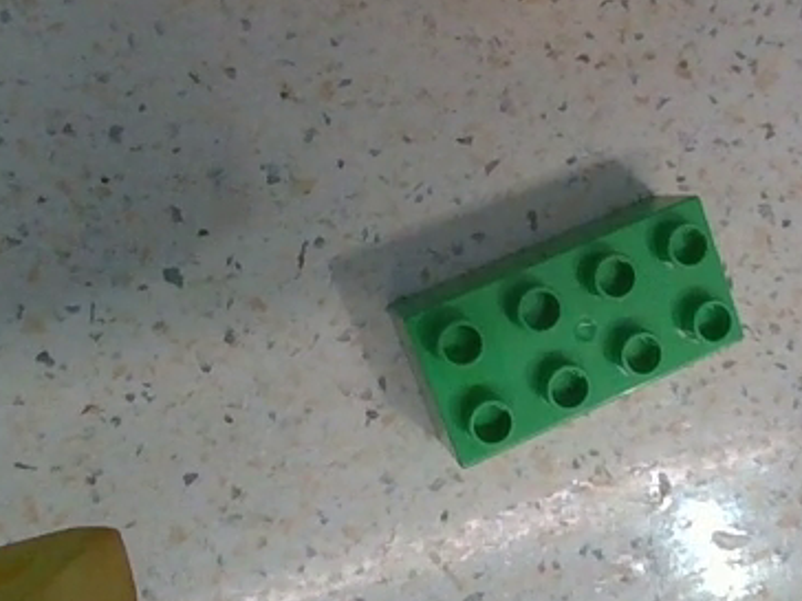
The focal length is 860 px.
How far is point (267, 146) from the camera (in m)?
0.167
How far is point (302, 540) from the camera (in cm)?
17.4
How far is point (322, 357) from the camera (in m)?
0.172
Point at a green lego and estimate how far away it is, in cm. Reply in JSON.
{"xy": [567, 331], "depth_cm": 16.5}
